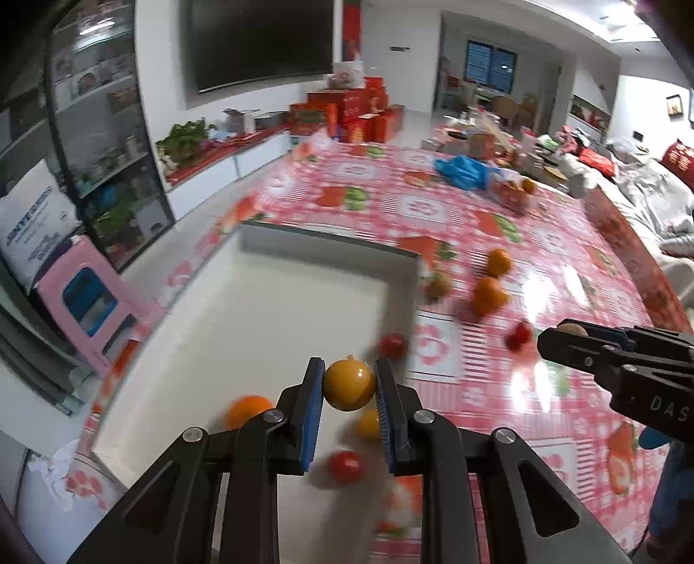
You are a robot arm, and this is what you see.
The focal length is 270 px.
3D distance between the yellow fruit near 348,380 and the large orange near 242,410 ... 0.089 m.
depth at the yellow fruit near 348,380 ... 0.104 m.
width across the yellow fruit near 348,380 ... 0.022 m.
